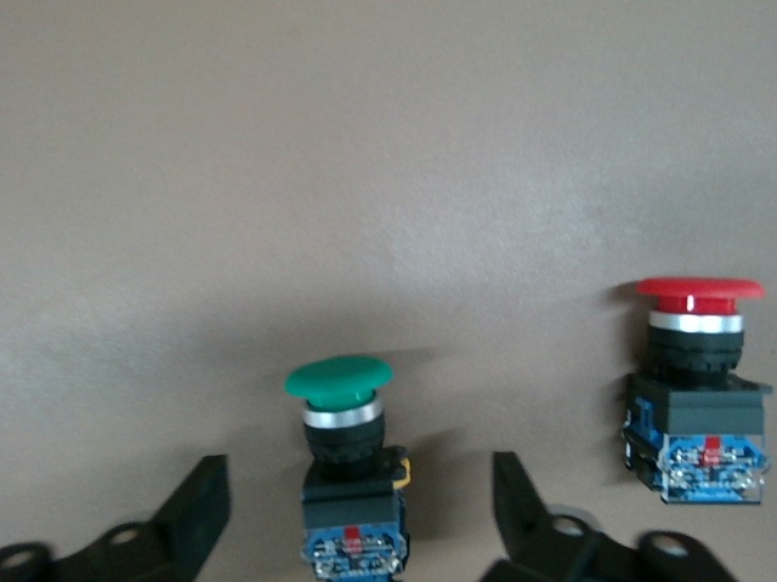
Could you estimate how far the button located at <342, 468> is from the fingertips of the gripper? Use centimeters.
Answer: roughly 0.6 centimeters
